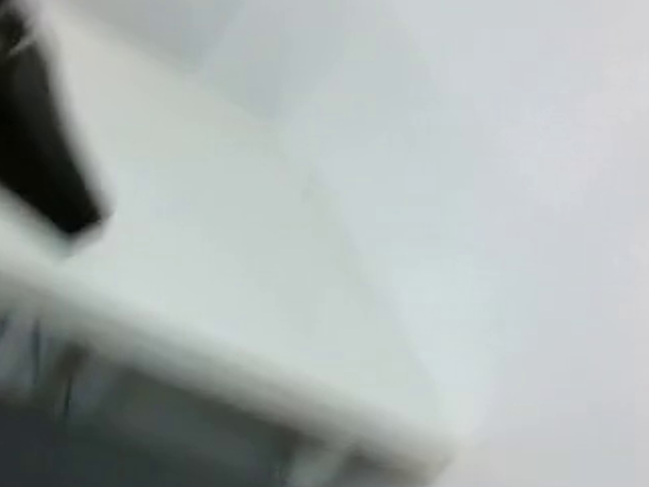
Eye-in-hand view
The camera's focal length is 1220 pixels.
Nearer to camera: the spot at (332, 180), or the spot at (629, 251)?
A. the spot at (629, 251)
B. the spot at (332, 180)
A. the spot at (629, 251)
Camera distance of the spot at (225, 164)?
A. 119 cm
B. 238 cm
A. 119 cm
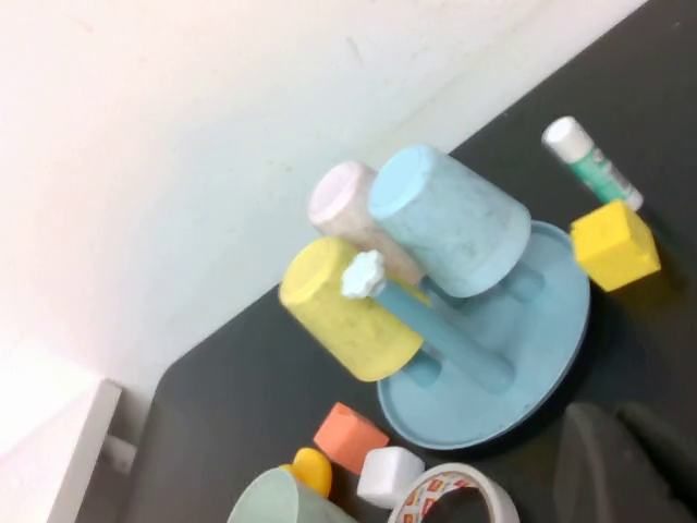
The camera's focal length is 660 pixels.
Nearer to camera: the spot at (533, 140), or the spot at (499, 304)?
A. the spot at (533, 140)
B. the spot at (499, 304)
B. the spot at (499, 304)
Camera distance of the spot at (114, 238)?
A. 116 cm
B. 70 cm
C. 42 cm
B. 70 cm
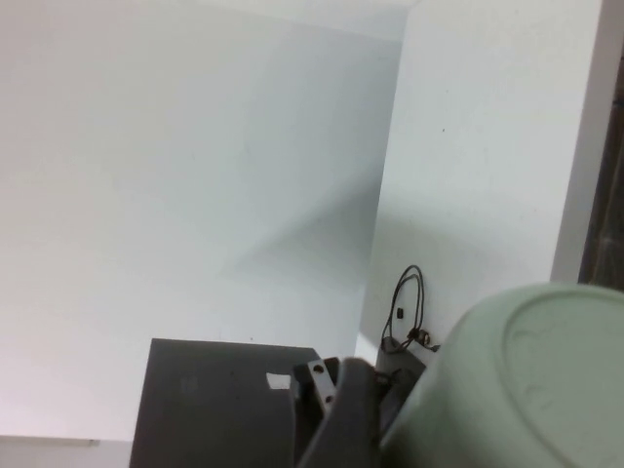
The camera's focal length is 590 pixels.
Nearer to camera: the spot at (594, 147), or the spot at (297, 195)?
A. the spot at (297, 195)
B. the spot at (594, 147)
B. the spot at (594, 147)
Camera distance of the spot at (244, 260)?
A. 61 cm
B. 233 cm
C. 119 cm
C. 119 cm
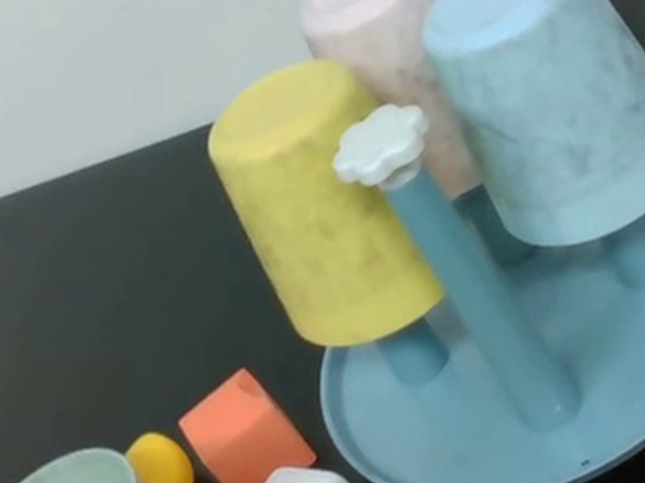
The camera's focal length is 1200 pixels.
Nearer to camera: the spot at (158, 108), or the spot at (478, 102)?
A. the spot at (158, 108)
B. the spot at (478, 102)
B. the spot at (478, 102)
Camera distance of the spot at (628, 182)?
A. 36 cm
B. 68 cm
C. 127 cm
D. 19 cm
A. 36 cm
